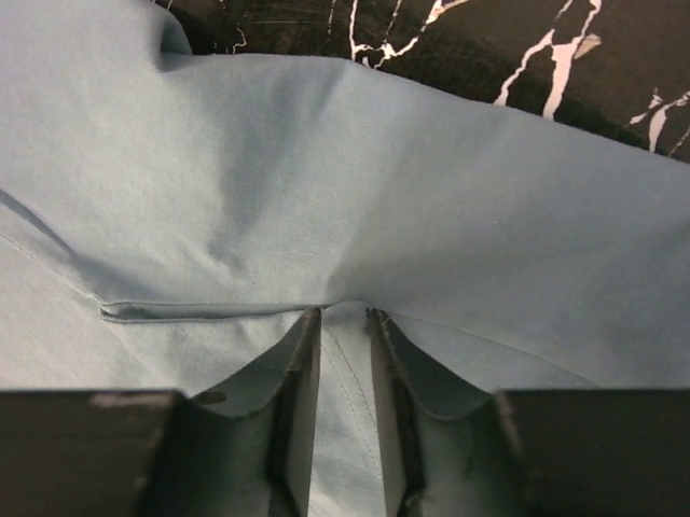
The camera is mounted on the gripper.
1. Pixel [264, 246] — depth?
roughly 6.2 inches
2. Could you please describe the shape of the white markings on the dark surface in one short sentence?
They are thin, jagged, irregular streaks.
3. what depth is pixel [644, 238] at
roughly 4.9 inches
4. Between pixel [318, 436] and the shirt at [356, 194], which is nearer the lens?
the shirt at [356, 194]
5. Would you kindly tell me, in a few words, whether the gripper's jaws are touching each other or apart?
Slightly apart
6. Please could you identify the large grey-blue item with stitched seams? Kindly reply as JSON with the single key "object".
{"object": "piece of clothing"}
